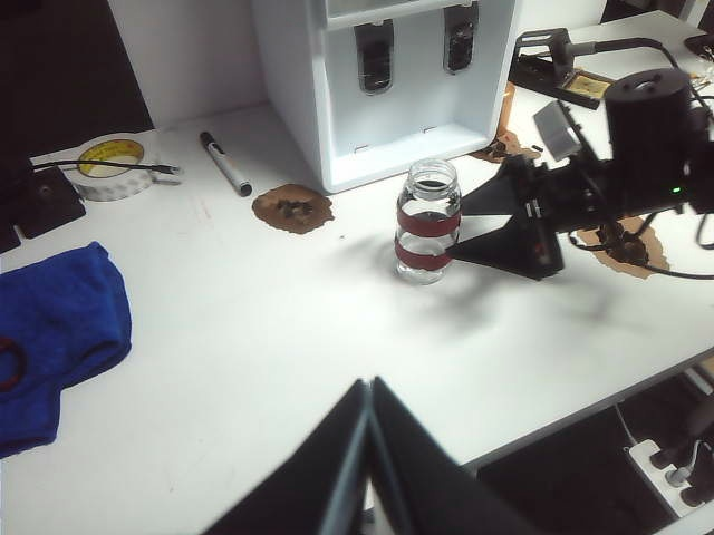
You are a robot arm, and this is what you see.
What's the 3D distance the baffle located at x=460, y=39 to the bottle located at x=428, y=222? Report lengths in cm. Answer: about 23.0 cm
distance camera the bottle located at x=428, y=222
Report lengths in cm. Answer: about 47.3 cm
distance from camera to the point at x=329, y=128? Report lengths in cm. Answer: about 58.3 cm
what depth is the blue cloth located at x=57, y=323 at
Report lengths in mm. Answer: about 497 mm
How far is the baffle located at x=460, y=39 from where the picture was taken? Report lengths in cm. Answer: about 55.8 cm
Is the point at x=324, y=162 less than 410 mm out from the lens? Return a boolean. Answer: false
